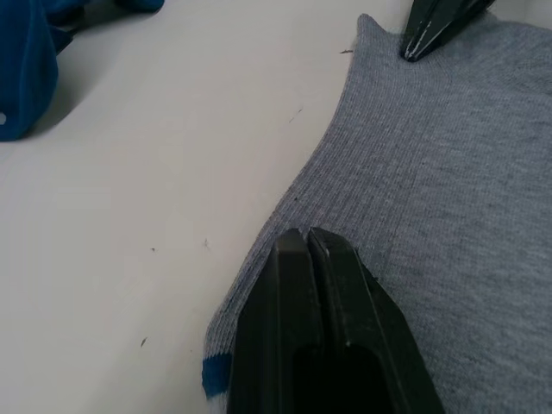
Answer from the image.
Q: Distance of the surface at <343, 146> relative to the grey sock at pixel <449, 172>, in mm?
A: That's roughly 35 mm.
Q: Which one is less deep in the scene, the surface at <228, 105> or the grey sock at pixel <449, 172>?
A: Should be the grey sock at pixel <449, 172>.
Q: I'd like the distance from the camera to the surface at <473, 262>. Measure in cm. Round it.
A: The surface at <473, 262> sits about 9 cm away.
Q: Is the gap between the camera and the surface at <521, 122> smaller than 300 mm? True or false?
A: True
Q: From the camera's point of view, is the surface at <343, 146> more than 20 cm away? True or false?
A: False
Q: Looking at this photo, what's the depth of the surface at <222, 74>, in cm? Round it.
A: Depth: 16 cm.
